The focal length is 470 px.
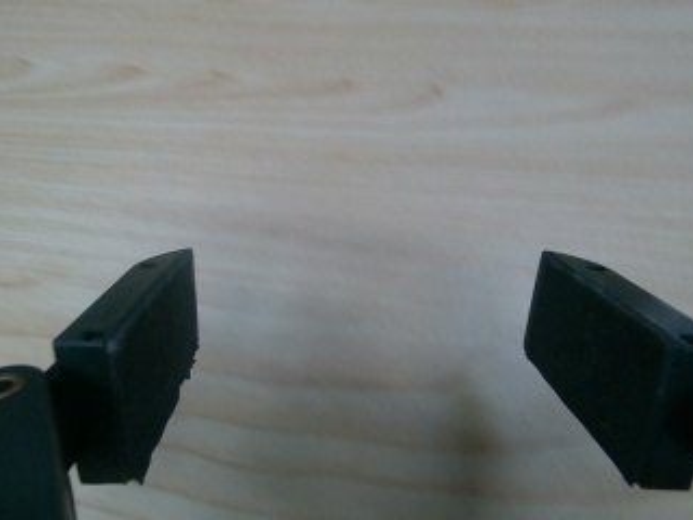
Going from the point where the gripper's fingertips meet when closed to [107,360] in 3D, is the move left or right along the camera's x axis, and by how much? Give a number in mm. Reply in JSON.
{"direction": "left", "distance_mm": 34}

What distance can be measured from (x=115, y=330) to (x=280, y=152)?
10.7cm

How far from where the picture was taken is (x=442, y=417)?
0.120m

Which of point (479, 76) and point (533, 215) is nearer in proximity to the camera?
point (533, 215)

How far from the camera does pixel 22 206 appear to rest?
152 mm

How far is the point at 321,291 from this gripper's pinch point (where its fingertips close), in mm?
25

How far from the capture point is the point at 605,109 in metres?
0.168

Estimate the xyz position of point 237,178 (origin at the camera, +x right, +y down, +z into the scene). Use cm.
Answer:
(-3.7, -2.7, 15.6)

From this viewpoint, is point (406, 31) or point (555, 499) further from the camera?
point (406, 31)

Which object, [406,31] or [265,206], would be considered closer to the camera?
[265,206]

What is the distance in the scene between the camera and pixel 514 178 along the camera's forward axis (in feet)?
0.508

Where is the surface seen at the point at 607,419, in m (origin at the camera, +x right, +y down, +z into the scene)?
(0.042, 0.026, 0.079)

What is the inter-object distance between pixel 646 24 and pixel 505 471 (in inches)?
6.99

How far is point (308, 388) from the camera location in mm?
123

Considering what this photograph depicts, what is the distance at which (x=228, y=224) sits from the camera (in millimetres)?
148

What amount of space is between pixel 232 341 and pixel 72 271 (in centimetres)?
5.7

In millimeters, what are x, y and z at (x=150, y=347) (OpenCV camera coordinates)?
(-32, 14, 75)

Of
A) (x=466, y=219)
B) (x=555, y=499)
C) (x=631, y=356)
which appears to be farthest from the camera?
(x=466, y=219)

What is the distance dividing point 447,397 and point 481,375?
11 millimetres

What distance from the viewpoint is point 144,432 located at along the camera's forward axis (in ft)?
0.238

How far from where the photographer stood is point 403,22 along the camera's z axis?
0.193 metres

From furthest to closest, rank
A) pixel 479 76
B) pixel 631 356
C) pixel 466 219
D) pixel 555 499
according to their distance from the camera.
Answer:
pixel 479 76
pixel 466 219
pixel 555 499
pixel 631 356

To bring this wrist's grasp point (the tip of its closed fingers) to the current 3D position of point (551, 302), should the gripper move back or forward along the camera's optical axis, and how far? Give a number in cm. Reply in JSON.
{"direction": "back", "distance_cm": 2.0}

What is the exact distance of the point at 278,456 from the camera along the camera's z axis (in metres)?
0.116

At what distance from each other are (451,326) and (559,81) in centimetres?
10.5

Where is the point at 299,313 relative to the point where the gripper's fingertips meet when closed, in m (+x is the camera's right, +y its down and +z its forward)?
(-0.015, 0.009, 0.021)

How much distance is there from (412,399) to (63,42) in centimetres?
20.0
